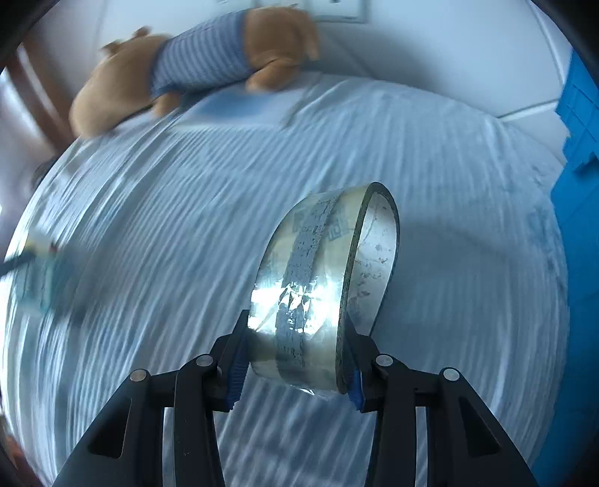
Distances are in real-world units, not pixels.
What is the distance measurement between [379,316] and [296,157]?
0.146 metres

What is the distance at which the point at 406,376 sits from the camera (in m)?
0.064

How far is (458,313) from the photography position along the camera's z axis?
4.73 inches

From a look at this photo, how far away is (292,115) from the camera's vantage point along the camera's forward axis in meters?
0.221

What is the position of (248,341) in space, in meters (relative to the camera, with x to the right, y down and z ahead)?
(-0.019, 0.036, 0.091)

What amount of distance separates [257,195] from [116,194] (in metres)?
0.186

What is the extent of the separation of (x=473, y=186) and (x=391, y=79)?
282 millimetres

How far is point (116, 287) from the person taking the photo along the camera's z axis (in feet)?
0.505

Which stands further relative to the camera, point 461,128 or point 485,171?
point 461,128

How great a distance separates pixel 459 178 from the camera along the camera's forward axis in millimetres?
166

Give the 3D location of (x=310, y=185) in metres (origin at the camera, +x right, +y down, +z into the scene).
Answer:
(0.013, -0.054, 0.174)

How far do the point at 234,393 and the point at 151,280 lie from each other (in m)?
0.127

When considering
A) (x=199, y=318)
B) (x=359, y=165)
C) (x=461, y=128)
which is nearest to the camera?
(x=199, y=318)

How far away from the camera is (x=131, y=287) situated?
0.499 feet

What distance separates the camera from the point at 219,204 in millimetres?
176

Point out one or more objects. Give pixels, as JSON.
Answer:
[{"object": "blue bin", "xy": [576, 224]}]

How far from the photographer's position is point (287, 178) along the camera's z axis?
0.589ft
